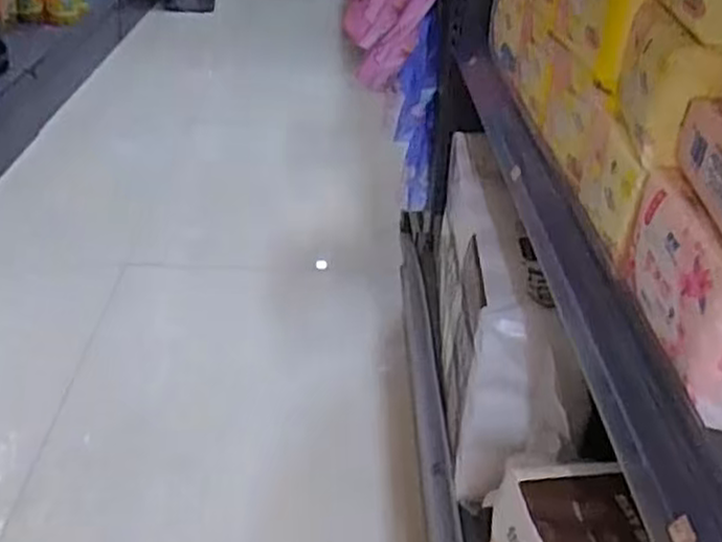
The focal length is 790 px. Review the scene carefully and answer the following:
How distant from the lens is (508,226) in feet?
3.146

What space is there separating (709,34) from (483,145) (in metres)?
0.712

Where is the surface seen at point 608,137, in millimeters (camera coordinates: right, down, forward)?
(199, -107, 621)

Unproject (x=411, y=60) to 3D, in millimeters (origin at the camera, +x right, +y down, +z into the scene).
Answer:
(84, -347, 1284)

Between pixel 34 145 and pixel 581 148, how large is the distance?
1.799 meters

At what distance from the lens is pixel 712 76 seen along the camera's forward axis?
1.592 ft

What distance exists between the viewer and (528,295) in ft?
2.674

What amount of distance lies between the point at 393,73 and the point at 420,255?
314mm

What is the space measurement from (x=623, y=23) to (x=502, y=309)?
0.297 m

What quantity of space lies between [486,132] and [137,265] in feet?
3.097

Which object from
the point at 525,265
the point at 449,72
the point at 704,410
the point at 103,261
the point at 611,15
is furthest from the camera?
the point at 103,261

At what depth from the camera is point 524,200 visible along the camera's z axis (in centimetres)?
99.3

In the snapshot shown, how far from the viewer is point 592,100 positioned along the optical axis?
647mm

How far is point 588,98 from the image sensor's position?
0.650 m

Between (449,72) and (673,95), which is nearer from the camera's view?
(673,95)

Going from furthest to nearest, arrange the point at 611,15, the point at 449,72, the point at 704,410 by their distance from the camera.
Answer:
the point at 449,72 → the point at 611,15 → the point at 704,410

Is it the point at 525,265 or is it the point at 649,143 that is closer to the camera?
the point at 649,143

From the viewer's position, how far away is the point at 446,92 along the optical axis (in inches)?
51.38

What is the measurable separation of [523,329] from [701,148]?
320mm

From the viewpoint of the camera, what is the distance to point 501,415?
0.805 m

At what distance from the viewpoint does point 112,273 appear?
71.16 inches

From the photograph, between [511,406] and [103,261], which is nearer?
[511,406]

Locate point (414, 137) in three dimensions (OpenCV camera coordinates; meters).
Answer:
(0.097, -0.238, 1.398)
